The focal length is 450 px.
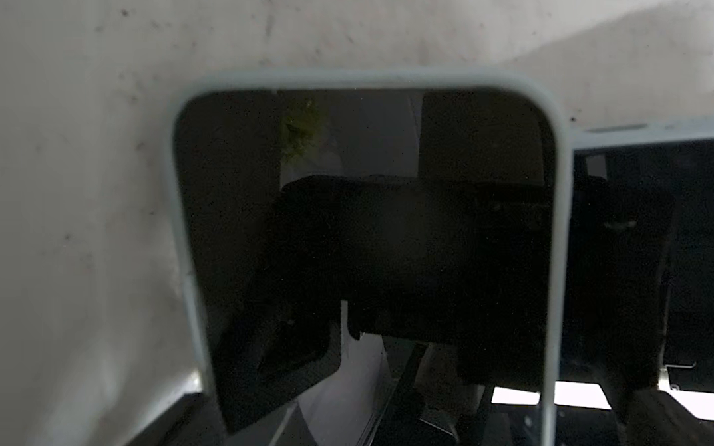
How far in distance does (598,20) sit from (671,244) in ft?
0.142

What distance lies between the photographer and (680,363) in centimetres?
8.7

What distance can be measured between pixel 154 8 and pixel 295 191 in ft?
0.132

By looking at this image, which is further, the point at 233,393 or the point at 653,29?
the point at 233,393

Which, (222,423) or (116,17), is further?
(222,423)

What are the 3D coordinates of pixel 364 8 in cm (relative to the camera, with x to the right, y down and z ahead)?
(0.2, -3.9, 8.3)

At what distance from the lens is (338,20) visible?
84 millimetres

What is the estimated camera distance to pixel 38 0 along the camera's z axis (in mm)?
70

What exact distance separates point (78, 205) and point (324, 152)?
4.3cm

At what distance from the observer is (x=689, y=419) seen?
0.078m

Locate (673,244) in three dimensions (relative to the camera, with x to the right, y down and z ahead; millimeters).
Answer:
(59, 4, 77)

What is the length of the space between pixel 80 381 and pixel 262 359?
32mm

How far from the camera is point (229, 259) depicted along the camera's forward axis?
3.77 inches

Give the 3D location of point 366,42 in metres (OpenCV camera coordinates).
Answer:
(0.002, -0.033, 0.085)

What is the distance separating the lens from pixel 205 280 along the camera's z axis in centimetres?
9.5

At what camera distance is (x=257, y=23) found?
85mm

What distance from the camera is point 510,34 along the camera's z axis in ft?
0.270

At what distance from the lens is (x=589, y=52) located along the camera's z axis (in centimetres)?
8.2

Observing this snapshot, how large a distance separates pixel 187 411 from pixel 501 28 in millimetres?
94
